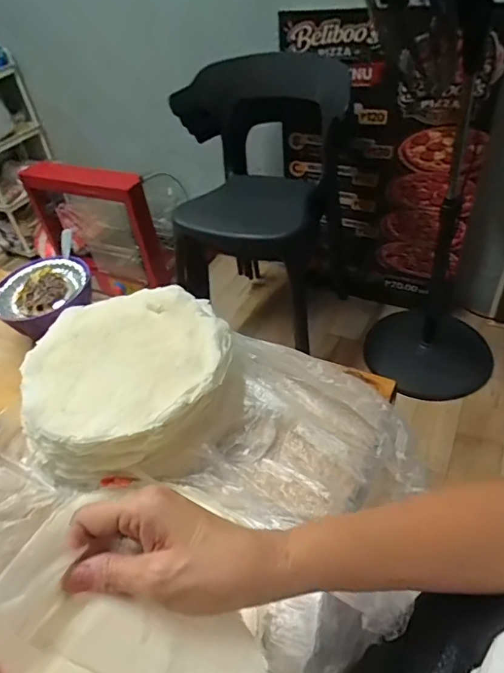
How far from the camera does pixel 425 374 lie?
59.91 inches

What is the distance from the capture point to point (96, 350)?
0.51m

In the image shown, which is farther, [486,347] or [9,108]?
[9,108]

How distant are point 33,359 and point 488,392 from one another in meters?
1.29

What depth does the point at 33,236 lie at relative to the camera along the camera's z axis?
6.844ft

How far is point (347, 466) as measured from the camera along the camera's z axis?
450mm

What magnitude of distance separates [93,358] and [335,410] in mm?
277

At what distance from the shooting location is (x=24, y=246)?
7.009 feet

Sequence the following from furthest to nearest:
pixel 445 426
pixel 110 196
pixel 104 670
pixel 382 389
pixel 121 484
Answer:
pixel 110 196 → pixel 445 426 → pixel 382 389 → pixel 121 484 → pixel 104 670

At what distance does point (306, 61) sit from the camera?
1134 mm

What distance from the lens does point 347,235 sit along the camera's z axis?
1.60m

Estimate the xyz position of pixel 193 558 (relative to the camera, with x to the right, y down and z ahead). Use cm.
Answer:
(-3.5, 13.1, 26.8)

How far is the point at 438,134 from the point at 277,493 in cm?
119.9

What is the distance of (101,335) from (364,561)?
37.0 centimetres

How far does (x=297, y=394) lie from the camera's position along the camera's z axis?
1.700 ft

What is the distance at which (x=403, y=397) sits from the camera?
1.39 meters

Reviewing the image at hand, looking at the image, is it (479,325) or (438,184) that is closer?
(438,184)

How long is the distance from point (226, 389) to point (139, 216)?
1.18 metres

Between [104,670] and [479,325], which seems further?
[479,325]

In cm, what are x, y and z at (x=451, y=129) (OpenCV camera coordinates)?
(55.6, -57.5, 125.8)

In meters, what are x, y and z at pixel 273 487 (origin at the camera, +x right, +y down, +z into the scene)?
(0.021, 0.148, 0.445)

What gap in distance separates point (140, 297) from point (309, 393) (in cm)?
23.8

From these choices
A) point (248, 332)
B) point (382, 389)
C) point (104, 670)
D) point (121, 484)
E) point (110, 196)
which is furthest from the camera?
point (248, 332)
